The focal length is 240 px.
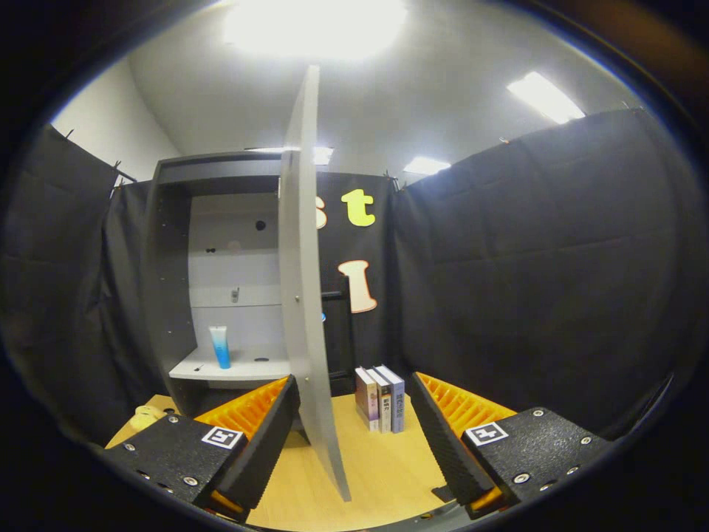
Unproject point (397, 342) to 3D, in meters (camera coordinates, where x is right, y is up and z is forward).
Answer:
(0.236, -0.478, 1.250)

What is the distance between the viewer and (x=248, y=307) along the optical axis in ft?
2.401

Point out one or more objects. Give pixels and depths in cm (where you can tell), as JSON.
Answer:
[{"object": "desk", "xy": [388, 473]}, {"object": "black cloth wall", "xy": [543, 281], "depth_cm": 66.8}]

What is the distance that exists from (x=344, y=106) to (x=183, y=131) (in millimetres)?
1838

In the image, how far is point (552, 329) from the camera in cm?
61.1

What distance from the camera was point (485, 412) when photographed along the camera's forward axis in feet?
0.266

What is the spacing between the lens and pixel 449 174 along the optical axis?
1082 mm

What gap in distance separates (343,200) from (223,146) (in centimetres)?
227.2

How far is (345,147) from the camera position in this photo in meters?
2.736

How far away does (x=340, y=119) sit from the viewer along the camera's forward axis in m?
2.140

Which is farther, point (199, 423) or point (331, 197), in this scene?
point (331, 197)

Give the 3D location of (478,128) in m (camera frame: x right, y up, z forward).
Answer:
(1.420, 1.860, 2.102)

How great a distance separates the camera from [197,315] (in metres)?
0.669

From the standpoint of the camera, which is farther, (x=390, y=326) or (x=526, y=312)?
(x=390, y=326)

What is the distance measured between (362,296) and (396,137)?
241.3 centimetres

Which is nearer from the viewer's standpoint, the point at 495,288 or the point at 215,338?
the point at 215,338

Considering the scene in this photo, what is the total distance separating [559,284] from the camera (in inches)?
24.08

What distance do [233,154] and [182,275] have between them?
0.456 m
